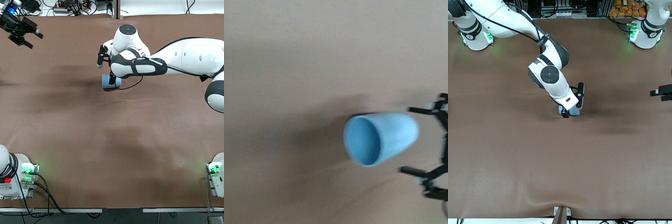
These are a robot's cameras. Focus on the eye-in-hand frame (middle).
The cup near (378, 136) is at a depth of 529 mm.
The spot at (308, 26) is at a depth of 469 mm.
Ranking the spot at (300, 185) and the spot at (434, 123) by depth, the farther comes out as the spot at (434, 123).
